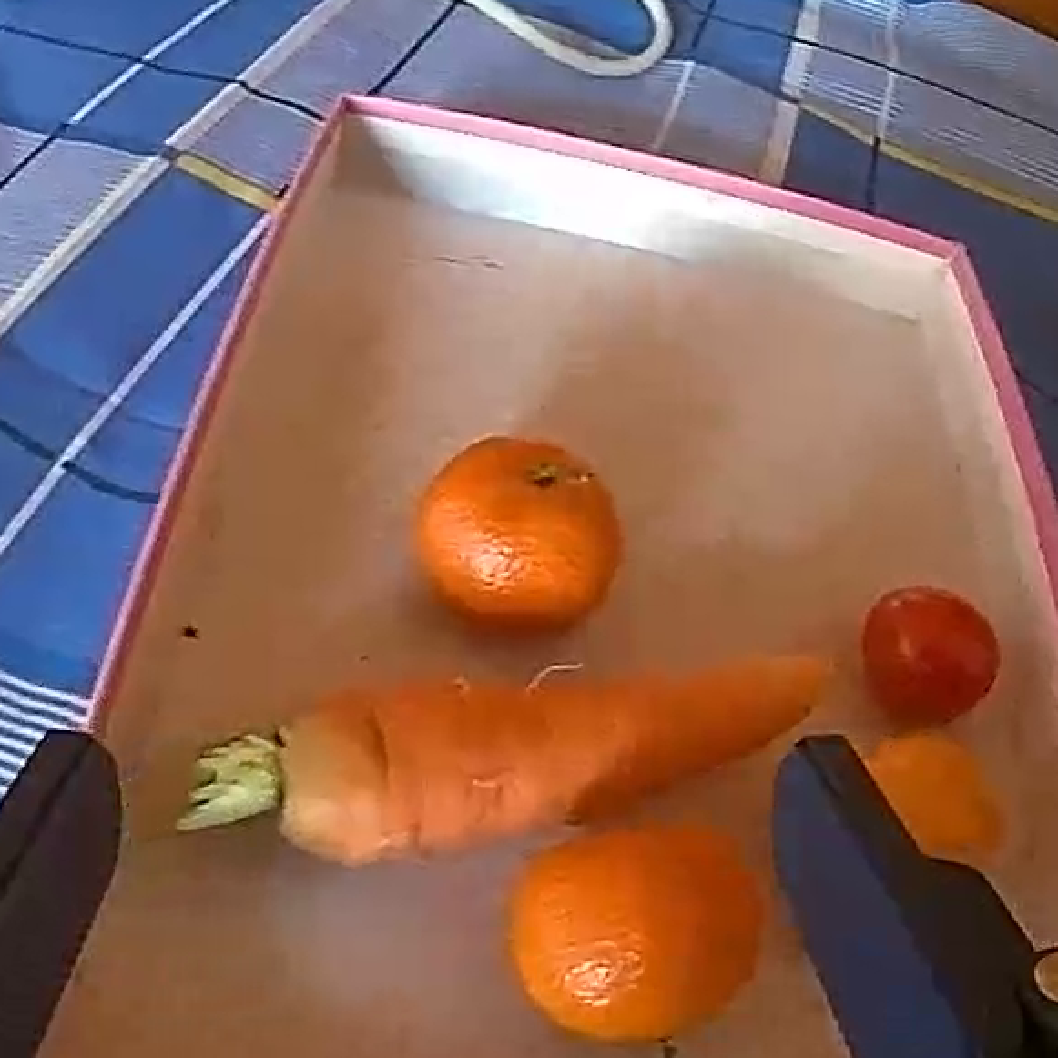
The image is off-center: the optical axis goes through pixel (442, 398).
[request] What translation vector, in mm, points from the camera to the carrot? Axes: x right, y down, z forward.
[reply] (16, 49, 178)
